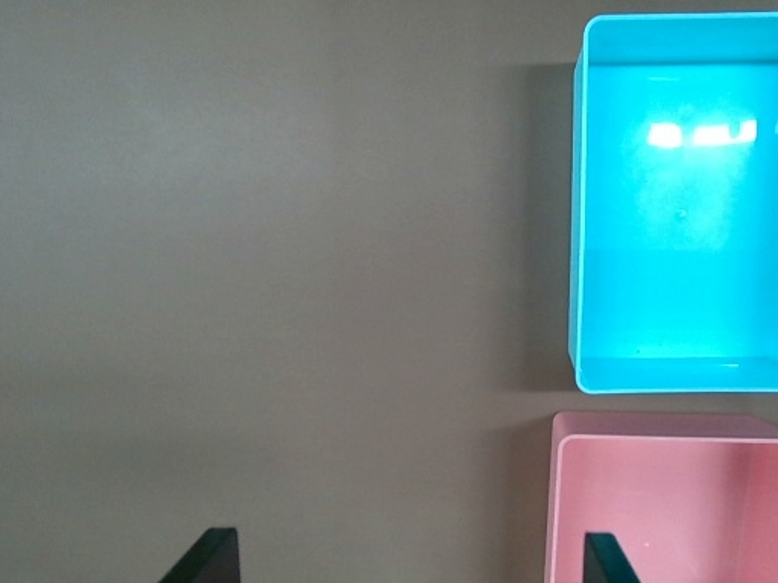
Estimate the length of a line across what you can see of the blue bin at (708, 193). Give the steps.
Physical size: about 32.6 cm
Edge pixels: (720, 392), (728, 12)
Size in the image = sqrt((728 - 720)^2 + (392 - 12)^2) = 380 px
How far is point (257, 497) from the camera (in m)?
0.67
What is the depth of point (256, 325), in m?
0.63
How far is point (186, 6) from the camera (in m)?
0.57
